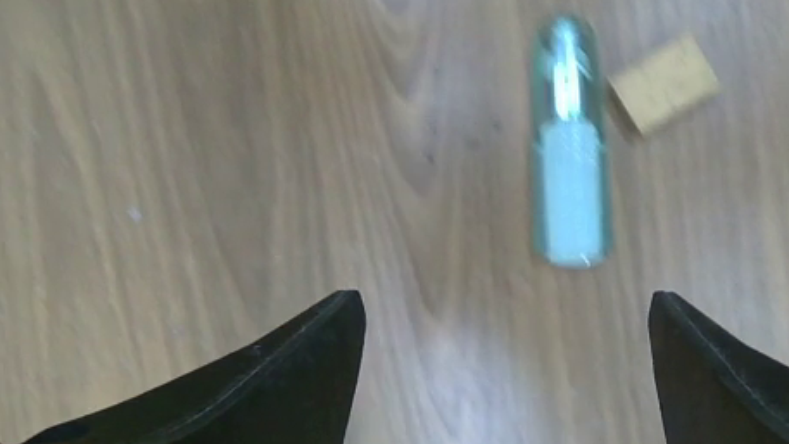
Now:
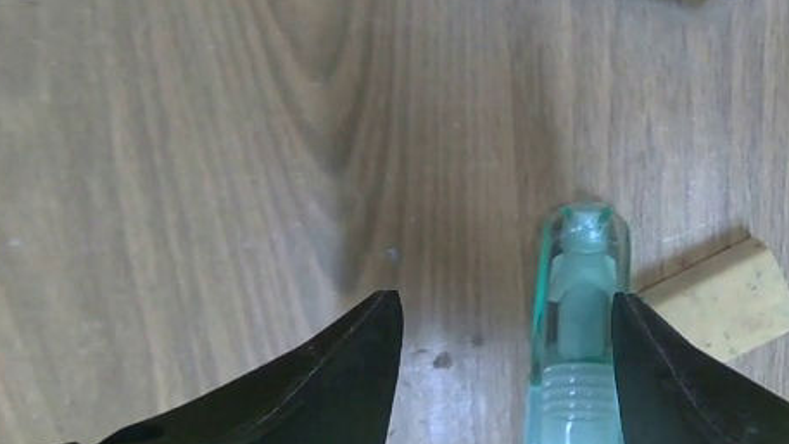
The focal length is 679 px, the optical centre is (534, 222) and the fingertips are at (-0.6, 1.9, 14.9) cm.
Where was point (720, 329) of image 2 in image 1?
[661, 89]
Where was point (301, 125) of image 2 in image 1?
out of view
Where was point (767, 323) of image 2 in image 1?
[694, 84]
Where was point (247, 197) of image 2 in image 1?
[343, 36]
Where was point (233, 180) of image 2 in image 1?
[334, 24]
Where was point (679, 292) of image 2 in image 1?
[633, 69]
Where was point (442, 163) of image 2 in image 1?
[469, 5]
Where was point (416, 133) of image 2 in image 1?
out of view
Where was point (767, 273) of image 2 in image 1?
[689, 48]
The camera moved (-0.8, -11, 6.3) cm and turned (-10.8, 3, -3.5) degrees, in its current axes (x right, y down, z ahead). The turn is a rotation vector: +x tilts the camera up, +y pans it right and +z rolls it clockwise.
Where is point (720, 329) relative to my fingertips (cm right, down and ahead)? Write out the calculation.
In image 1: (661, 89)
Lens distortion: small
With the camera's turn undone = (661, 89) rotated by (10.8, -3, 3.5) degrees = (643, -41)
Shift in y = -41 - 329 = -370 px
Pixels from centre = -41 - 222 = -263 px
Depth = (focal length · move down - pixels from centre · move ahead) / shift = (679 · (-11) - (-263) · 6.3) / (-370) = (-7469 - (-1656.9)) / (-370) = -5812.1 / (-370) = 15.7 cm
Right of the camera = (x - centre x) · depth / focal length = (720 - 534) · 15.7 / 679 = 4.3 cm
Down from the camera = (y - centre y) · depth / focal length = (329 - 222) · 15.7 / 679 = 2.5 cm
From the fingertips = (right, down, depth) - fingertips = (4.3, 2.5, 15.7) - (-0.6, 1.9, 14.9) = (4.9, 0.6, 0.8) cm
Between the fingers? maybe
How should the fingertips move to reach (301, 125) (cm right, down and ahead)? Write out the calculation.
In image 1: out of view, so can't triangulate
Depth by eye ≈ 15.5 cm
Right of the camera = (x - centre x) · depth / focal length = (301 - 534) · 15.5 / 679 = -5.3 cm
Down from the camera = (y - centre y) · depth / focal length = (125 - 222) · 15.5 / 679 = -2.2 cm
From the fingertips = (right, down, depth) - fingertips = (-5.3, -2.2, 15.5) - (-0.6, 1.9, 14.9) = (-4.7, -4.1, 0.6) cm
Between the fingers? no
